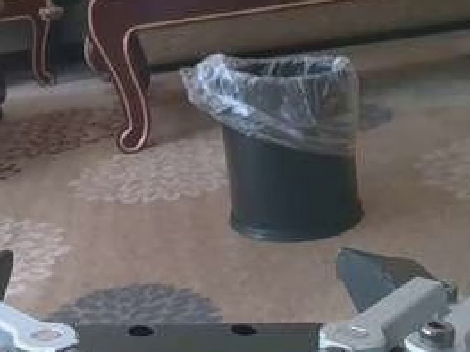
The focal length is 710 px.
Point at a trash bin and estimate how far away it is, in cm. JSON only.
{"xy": [286, 111], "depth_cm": 108.6}
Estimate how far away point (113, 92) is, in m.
2.681
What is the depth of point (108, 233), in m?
1.288
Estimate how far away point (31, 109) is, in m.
2.562
